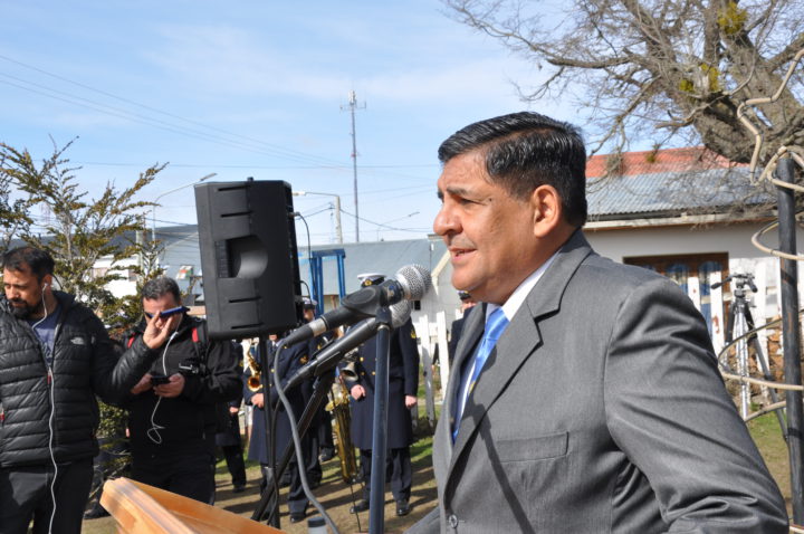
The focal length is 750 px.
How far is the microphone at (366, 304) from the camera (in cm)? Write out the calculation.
Edges: (282, 345), (429, 272)
True size parallel to the image plane ≈ 41.9 cm
Size in pixels = √((429 - 282)² + (345 - 272)²) = 164 px
Distance from the camera = focal length × true size / size in pixels = 750 × 41.9 / 164 = 191.6 cm
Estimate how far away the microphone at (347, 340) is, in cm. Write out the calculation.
Edges: (282, 383), (410, 316)
True size parallel to the image plane ≈ 41.3 cm
Size in pixels = √((410 - 282)² + (383 - 316)²) = 144 px
Distance from the camera = focal length × true size / size in pixels = 750 × 41.3 / 144 = 215.1 cm
